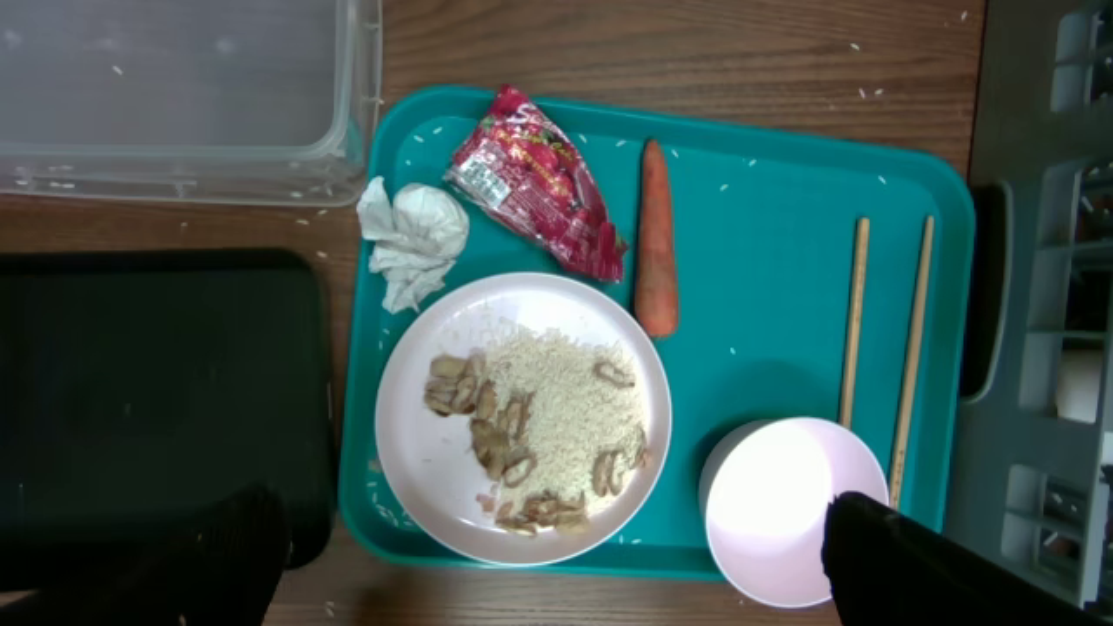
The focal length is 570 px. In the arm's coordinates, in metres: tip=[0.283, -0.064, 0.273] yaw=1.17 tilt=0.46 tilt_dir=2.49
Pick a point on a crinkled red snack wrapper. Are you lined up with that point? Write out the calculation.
Crinkled red snack wrapper: at (519, 173)
Going straight down, the gripper lands at: (504, 363)
Gap right in the picture ≈ 0.008 m
Gap up in the picture ≈ 0.121 m
Picture right, in the arm's axes = (cos(yaw), sin(yaw)) = (cos(1.17), sin(1.17)) = (0.390, 0.921)
Picture up, in the arm's axes = (-sin(yaw), cos(yaw)) = (-0.921, 0.390)
Move = gap right × picture right + gap up × picture up = 0.008 × (0.390, 0.921) + 0.121 × (-0.921, 0.390) = (-0.108, 0.055) m
New position = tip + move = (0.283, -0.064) + (-0.108, 0.055) = (0.175, -0.009) m
Length of the move = √((-0.108)² + 0.055²) = 0.121 m
Lined up (within 0.02 m)? 0.121 ≥ 0.02, so no
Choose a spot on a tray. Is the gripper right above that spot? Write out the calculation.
Tray: at (774, 190)
Going straight down, the gripper lands at: (504, 363)
Gap right in the picture ≈ 0.185 m
Gap up in the picture ≈ 0.119 m
Picture right, in the arm's axes = (cos(yaw), sin(yaw)) = (cos(1.17), sin(1.17)) = (0.390, 0.921)
Picture up, in the arm's axes = (-sin(yaw), cos(yaw)) = (-0.921, 0.390)
Move = gap right × picture right + gap up × picture up = 0.185 × (0.390, 0.921) + 0.119 × (-0.921, 0.390) = (-0.037, 0.217) m
New position = tip + move = (0.283, -0.064) + (-0.037, 0.217) = (0.246, 0.153) m
Length of the move = √((-0.037)² + 0.217²) = 0.220 m
Lined up (within 0.02 m)? 0.220 ≥ 0.02, so no
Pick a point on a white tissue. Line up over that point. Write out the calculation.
White tissue: at (414, 232)
Going straight down, the gripper lands at: (504, 363)
Gap right in the picture ≈ -0.055 m
Gap up in the picture ≈ 0.080 m
Picture right, in the arm's axes = (cos(yaw), sin(yaw)) = (cos(1.17), sin(1.17)) = (0.390, 0.921)
Picture up, in the arm's axes = (-sin(yaw), cos(yaw)) = (-0.921, 0.390)
Move = gap right × picture right + gap up × picture up = -0.055 × (0.390, 0.921) + 0.080 × (-0.921, 0.390) = (-0.095, -0.019) m
New position = tip + move = (0.283, -0.064) + (-0.095, -0.019) = (0.188, -0.083) m
Length of the move = √((-0.095)² + (-0.019)²) = 0.097 m
Lined up to begin with (within 0.02 m)? 0.097 ≥ 0.02, so no
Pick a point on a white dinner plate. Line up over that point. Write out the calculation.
White dinner plate: at (435, 475)
Going straight down, the gripper lands at: (504, 363)
Gap right in the picture ≈ -0.043 m
Gap up in the picture ≈ -0.072 m
Picture right, in the arm's axes = (cos(yaw), sin(yaw)) = (cos(1.17), sin(1.17)) = (0.390, 0.921)
Picture up, in the arm's axes = (-sin(yaw), cos(yaw)) = (-0.921, 0.390)
Move = gap right × picture right + gap up × picture up = -0.043 × (0.390, 0.921) + (-0.072) × (-0.921, 0.390) = (0.050, -0.068) m
New position = tip + move = (0.283, -0.064) + (0.050, -0.068) = (0.333, -0.132) m
Length of the move = √(0.050² + (-0.068)²) = 0.084 m
Lined up to begin with (within 0.02 m)? 0.084 ≥ 0.02, so no
